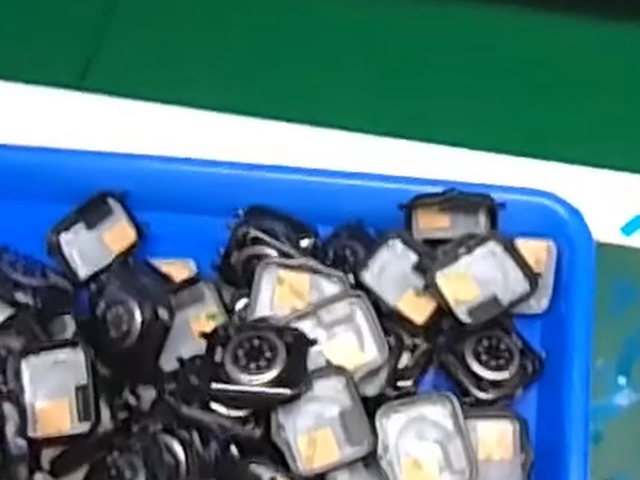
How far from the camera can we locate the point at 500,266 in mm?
407

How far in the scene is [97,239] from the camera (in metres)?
0.449

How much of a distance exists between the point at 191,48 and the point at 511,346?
0.253 metres

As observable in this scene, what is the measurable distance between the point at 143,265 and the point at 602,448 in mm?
232

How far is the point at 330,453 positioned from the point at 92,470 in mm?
96

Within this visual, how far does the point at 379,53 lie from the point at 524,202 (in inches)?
6.32

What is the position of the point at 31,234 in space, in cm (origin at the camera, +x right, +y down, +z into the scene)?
(-14.6, -0.2, 47.1)

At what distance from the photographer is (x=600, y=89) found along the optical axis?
51.7cm

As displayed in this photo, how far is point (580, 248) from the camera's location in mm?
403

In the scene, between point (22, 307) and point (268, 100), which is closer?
point (22, 307)

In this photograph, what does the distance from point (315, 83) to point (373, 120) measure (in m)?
0.040

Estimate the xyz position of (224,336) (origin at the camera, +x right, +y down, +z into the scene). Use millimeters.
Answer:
(-38, 41, 373)

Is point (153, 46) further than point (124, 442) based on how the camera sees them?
Yes

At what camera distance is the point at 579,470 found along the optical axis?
360 millimetres

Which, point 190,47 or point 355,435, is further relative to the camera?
point 190,47

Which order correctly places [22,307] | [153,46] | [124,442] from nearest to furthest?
[124,442], [22,307], [153,46]

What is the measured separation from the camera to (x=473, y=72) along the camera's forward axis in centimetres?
52.9

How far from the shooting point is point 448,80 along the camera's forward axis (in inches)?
20.89

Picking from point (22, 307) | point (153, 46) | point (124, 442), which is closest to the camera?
point (124, 442)

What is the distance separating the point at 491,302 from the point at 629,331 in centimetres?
7.2

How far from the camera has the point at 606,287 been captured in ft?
1.391

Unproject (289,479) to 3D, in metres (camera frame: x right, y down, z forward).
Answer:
(-0.012, 0.099, 0.363)

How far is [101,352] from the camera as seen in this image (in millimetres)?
398
